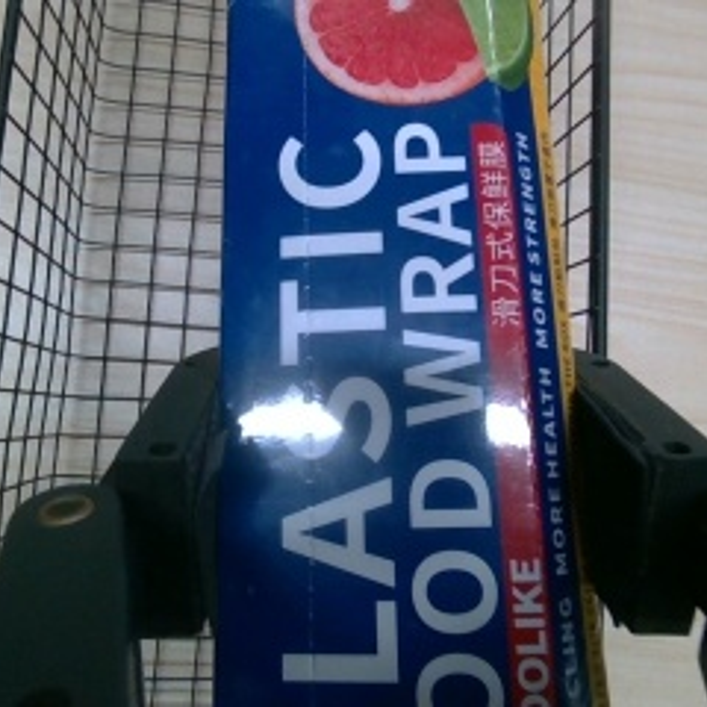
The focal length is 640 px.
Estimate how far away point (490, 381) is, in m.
0.081
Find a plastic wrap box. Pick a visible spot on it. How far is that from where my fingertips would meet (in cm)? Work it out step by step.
Where the fingertips would meet: at (384, 396), depth ≈ 11.4 cm
Plastic wrap box: at (384, 366), depth ≈ 8.2 cm
Forward = object depth − fingertip depth = 8.2 − 11.4 = -3.2 cm
Right of the fingertips ≈ -0.3 cm
Down from the fingertips ≈ -0.6 cm
Straight-line distance = √(forward² + right² + down²) = √((-3.2)² + (-0.3)² + (-0.6)²) = 3.3 cm
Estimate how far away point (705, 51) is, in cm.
26.3
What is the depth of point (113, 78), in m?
0.228
